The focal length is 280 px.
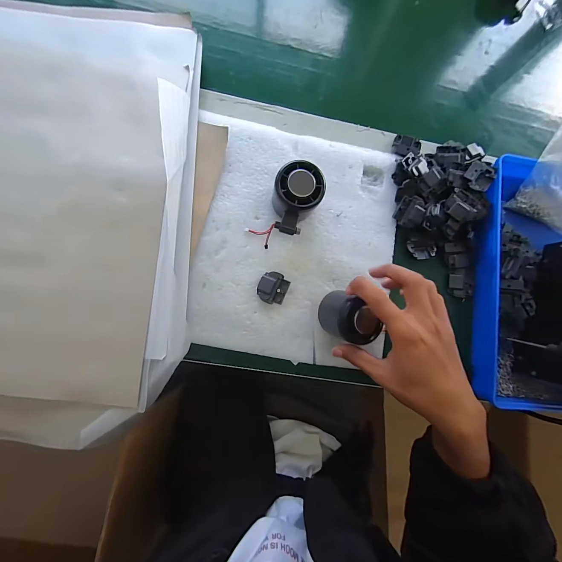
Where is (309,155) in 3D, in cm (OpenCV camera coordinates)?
(3.7, -16.0, 36.5)

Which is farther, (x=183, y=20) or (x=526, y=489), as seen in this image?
(x=183, y=20)

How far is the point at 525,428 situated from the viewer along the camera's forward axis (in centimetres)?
79.6

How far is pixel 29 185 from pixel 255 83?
0.984 ft

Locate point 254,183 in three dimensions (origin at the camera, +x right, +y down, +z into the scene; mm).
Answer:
(-33, -122, 355)

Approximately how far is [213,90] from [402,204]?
11.18 inches

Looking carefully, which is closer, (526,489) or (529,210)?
(526,489)

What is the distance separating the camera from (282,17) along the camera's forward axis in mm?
395

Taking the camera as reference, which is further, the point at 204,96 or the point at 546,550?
the point at 204,96

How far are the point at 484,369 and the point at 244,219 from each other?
347 millimetres

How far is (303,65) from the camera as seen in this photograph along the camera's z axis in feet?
1.281

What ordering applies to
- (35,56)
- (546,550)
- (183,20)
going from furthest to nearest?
(183,20)
(35,56)
(546,550)

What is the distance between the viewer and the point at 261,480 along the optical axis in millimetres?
402

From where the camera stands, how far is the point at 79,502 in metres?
0.456

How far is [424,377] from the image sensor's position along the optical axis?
0.825 feet

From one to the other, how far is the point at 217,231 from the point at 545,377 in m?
0.417

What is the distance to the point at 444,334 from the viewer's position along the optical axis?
270 mm

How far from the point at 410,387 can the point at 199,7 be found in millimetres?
526

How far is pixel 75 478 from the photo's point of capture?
45.8cm

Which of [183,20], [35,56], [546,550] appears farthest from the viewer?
[183,20]

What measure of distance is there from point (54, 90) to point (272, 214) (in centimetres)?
28.2

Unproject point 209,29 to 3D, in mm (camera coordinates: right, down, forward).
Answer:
(-95, -334, 378)

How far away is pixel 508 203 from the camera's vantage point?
15.49 inches
